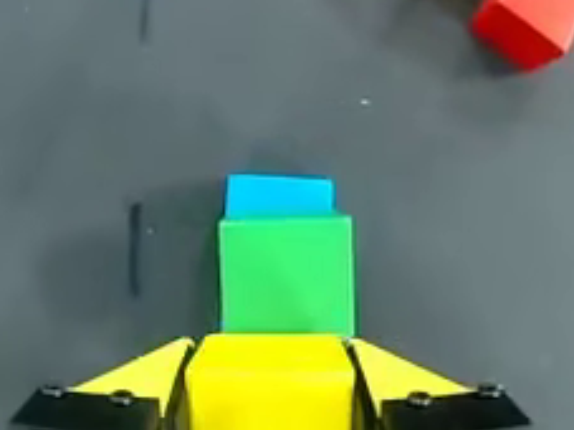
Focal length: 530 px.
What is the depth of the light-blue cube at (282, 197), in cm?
15.1
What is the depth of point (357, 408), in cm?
8.8
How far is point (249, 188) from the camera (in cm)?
15.2
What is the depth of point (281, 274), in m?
0.119
